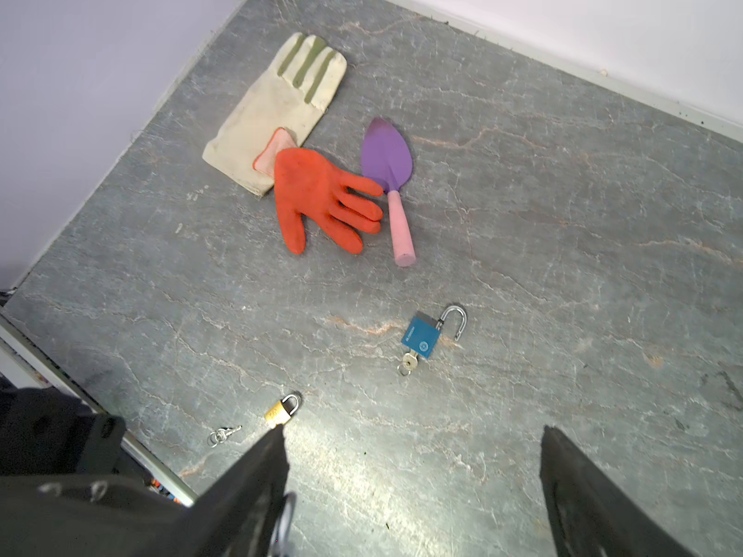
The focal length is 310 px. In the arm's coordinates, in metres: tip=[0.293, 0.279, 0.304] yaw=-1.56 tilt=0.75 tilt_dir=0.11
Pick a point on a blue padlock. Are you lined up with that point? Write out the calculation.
Blue padlock: at (422, 335)
Where the gripper would land if it went straight down: (431, 385)
Gap right in the image ≈ -0.010 m
Gap up in the image ≈ 0.054 m
Image right, in the arm's axes = (cos(yaw), sin(yaw)) = (cos(-1.56), sin(-1.56)) = (0.011, -1.000)
Image up, in the arm's axes = (-sin(yaw), cos(yaw)) = (1.000, 0.011)
Move = gap right × image right + gap up × image up = -0.010 × (0.011, -1.000) + 0.054 × (1.000, 0.011) = (0.054, 0.011) m
New position = tip + move = (0.293, 0.279) + (0.054, 0.011) = (0.347, 0.290) m
Length of the move = √(0.054² + 0.011²) = 0.055 m
Lined up (within 0.02 m)? 0.055 ≥ 0.02, so no
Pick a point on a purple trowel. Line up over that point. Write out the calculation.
Purple trowel: at (387, 165)
Where the gripper would land if it went straight down: (431, 385)
Gap right in the image ≈ -0.055 m
Gap up in the image ≈ 0.277 m
Image right, in the arm's axes = (cos(yaw), sin(yaw)) = (cos(-1.56), sin(-1.56)) = (0.011, -1.000)
Image up, in the arm's axes = (-sin(yaw), cos(yaw)) = (1.000, 0.011)
Move = gap right × image right + gap up × image up = -0.055 × (0.011, -1.000) + 0.277 × (1.000, 0.011) = (0.276, 0.058) m
New position = tip + move = (0.293, 0.279) + (0.276, 0.058) = (0.569, 0.337) m
Length of the move = √(0.276² + 0.058²) = 0.282 m
Lined up before the move (within 0.02 m)? 0.282 ≥ 0.02, so no
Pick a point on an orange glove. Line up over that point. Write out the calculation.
Orange glove: at (313, 194)
Where the gripper would land if it went straight down: (431, 385)
Gap right in the image ≈ -0.155 m
Gap up in the image ≈ 0.234 m
Image right, in the arm's axes = (cos(yaw), sin(yaw)) = (cos(-1.56), sin(-1.56)) = (0.011, -1.000)
Image up, in the arm's axes = (-sin(yaw), cos(yaw)) = (1.000, 0.011)
Move = gap right × image right + gap up × image up = -0.155 × (0.011, -1.000) + 0.234 × (1.000, 0.011) = (0.232, 0.158) m
New position = tip + move = (0.293, 0.279) + (0.232, 0.158) = (0.525, 0.437) m
Length of the move = √(0.232² + 0.158²) = 0.281 m
Lined up before the move (within 0.02 m)? 0.281 ≥ 0.02, so no
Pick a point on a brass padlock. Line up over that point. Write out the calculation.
Brass padlock: at (279, 414)
Where the gripper would land if it went straight down: (431, 385)
Gap right in the image ≈ -0.183 m
Gap up in the image ≈ -0.030 m
Image right, in the arm's axes = (cos(yaw), sin(yaw)) = (cos(-1.56), sin(-1.56)) = (0.011, -1.000)
Image up, in the arm's axes = (-sin(yaw), cos(yaw)) = (1.000, 0.011)
Move = gap right × image right + gap up × image up = -0.183 × (0.011, -1.000) + (-0.030) × (1.000, 0.011) = (-0.032, 0.183) m
New position = tip + move = (0.293, 0.279) + (-0.032, 0.183) = (0.261, 0.462) m
Length of the move = √((-0.032)² + 0.183²) = 0.186 m
Lined up before the move (within 0.02 m)? 0.186 ≥ 0.02, so no
